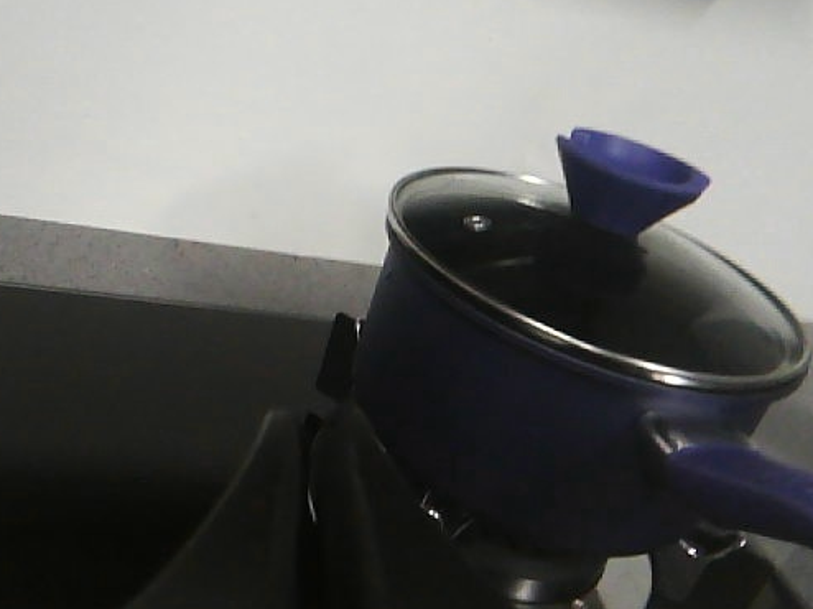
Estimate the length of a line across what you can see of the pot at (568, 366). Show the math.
Physical size ≈ 16.2 cm
Edge pixels: (595, 555), (612, 136)
Size in pixels = √((612 - 595)² + (555 - 136)²) = 419 px
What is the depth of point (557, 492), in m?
0.287
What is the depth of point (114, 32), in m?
0.514
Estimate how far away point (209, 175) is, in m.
0.573
